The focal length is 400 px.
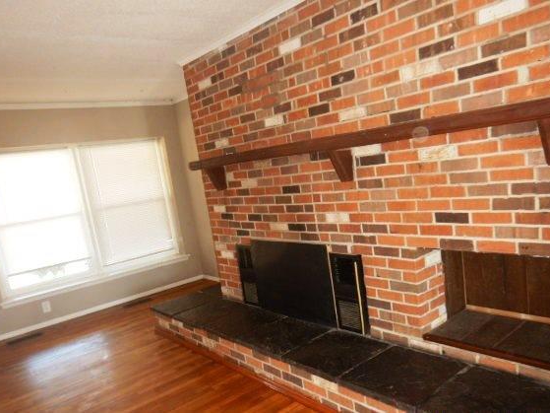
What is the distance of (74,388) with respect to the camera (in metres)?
3.04

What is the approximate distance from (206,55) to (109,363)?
2654 mm

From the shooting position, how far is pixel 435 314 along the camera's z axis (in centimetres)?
221

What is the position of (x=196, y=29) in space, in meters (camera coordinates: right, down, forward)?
(-0.52, -1.18, 2.67)

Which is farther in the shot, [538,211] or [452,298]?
[452,298]

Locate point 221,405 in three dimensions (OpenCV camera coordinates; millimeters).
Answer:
(-333, 1254, 2508)

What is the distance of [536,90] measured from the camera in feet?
4.99

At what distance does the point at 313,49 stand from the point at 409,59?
638mm

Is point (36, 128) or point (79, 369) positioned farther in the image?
point (36, 128)

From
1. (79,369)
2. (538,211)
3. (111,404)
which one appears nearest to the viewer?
(538,211)

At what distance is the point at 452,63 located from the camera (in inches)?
68.3

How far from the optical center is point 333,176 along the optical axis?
2.40 m

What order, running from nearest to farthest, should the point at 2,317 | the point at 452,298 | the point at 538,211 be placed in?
the point at 538,211 < the point at 452,298 < the point at 2,317

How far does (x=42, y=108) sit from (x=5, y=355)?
102 inches

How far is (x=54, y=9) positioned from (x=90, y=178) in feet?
9.97

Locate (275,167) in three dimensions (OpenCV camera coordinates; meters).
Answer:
(0.00, -0.28, 2.79)

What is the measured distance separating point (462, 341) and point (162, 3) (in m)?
2.41

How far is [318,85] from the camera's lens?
2334 millimetres

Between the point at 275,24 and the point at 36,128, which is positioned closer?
the point at 275,24

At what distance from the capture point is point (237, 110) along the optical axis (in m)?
2.98

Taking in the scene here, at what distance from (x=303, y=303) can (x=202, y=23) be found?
78.6 inches

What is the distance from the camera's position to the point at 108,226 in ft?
16.4

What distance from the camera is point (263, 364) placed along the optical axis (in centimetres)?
261
